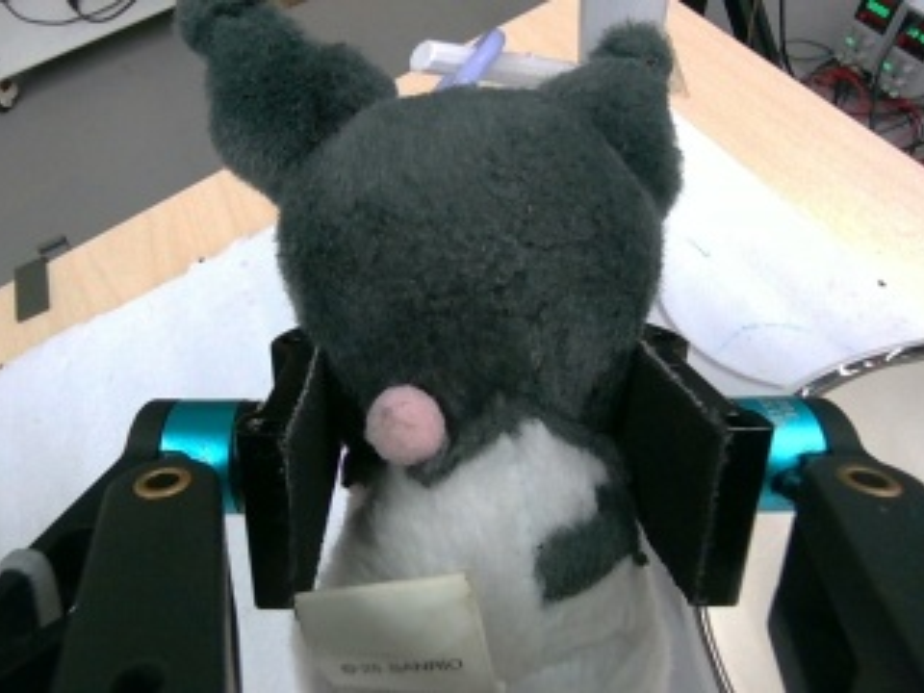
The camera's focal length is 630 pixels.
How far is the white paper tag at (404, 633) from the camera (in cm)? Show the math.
Physical size ≈ 2.2 cm
Endpoints: (304, 633), (483, 633)
Apparent size = 483 - 304 = 179 px
Distance from the camera = focal length · physical size / apparent size = 630 · 2.2 / 179 = 7.7 cm
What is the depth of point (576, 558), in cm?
8.2
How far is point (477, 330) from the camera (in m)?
0.08
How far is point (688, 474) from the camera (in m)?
0.08
